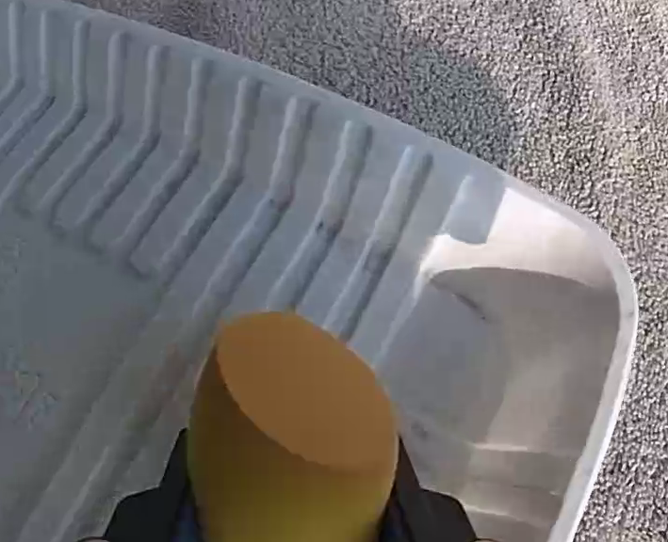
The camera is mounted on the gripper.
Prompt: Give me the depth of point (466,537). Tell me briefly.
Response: Its depth is about 3.3 inches.

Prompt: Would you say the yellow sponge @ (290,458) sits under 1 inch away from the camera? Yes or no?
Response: No

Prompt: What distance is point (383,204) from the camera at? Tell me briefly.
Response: The depth is 5.8 inches.

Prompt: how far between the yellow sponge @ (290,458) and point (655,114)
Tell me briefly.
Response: The distance is about 7.8 inches.

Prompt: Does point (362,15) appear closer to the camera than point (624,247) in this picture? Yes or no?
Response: No

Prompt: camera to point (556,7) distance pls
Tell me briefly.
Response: That's 8.3 inches.

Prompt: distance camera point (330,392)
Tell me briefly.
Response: 3.8 inches from the camera.

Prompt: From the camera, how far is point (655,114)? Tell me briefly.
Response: Somewhere near 7.8 inches.

